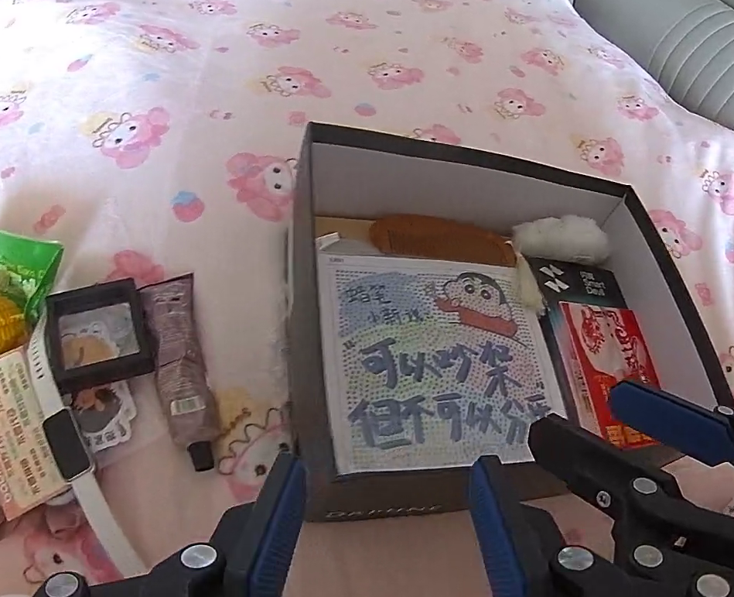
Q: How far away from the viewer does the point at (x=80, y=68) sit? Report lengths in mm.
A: 444
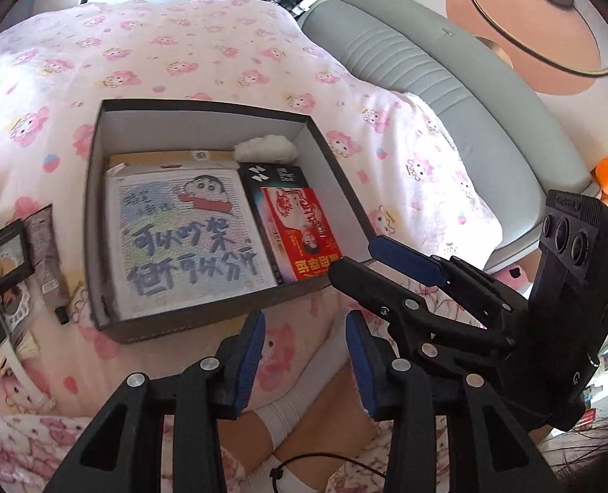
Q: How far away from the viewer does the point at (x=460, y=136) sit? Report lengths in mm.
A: 635
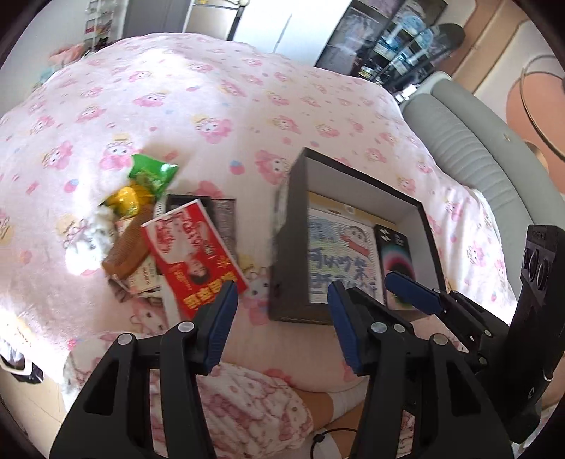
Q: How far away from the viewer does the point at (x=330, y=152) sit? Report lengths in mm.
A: 548
